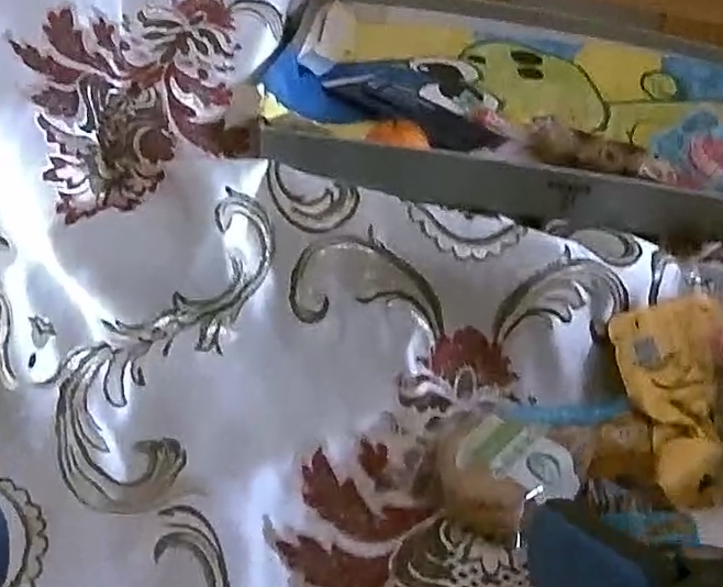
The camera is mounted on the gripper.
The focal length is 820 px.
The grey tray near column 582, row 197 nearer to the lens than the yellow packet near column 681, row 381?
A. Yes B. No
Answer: B
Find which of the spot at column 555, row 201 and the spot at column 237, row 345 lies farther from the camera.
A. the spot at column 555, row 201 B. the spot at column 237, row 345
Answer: A
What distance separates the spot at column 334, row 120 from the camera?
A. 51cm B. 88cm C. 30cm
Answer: A
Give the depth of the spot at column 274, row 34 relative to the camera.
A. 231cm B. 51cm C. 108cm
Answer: B
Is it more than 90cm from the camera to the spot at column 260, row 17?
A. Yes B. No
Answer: B
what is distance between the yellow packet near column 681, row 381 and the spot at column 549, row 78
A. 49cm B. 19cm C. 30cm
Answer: C
